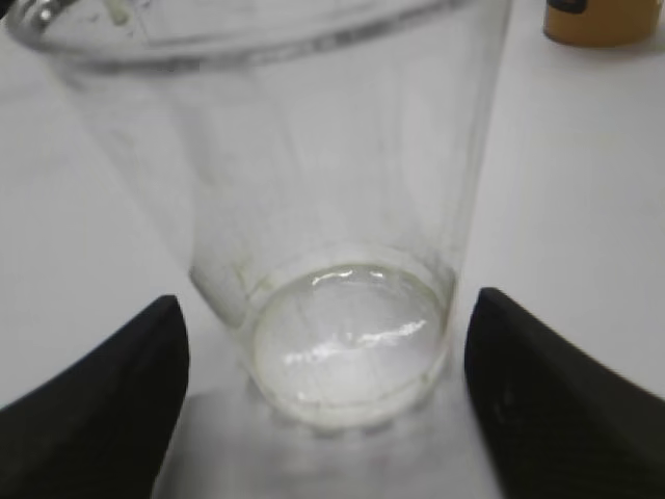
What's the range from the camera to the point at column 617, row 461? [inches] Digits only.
2.7
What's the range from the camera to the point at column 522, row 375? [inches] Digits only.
3.8
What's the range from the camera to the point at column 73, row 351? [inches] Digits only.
5.7
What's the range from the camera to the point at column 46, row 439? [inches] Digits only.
2.6
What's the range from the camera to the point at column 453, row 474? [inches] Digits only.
3.9
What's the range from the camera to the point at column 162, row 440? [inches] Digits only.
4.1
